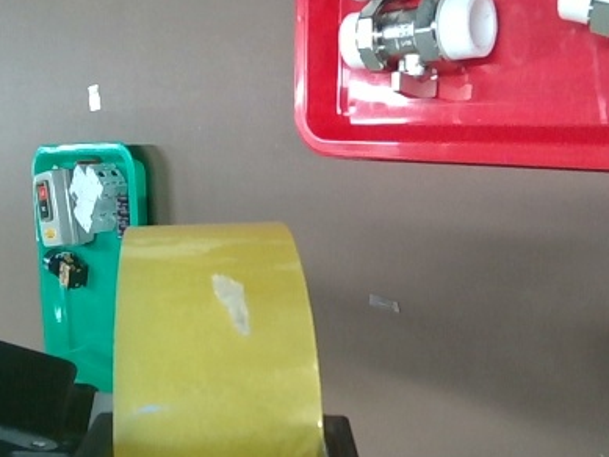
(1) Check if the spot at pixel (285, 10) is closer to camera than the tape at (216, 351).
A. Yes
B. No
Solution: B
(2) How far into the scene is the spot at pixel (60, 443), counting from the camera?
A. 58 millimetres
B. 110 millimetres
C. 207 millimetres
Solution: C
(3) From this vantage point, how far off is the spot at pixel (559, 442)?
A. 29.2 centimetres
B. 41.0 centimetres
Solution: B
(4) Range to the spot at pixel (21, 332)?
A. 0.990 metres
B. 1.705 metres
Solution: A
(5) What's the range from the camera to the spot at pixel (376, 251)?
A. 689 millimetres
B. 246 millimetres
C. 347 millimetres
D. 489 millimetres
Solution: D
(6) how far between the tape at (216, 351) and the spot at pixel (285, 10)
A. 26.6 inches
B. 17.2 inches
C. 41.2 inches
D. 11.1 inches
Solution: B
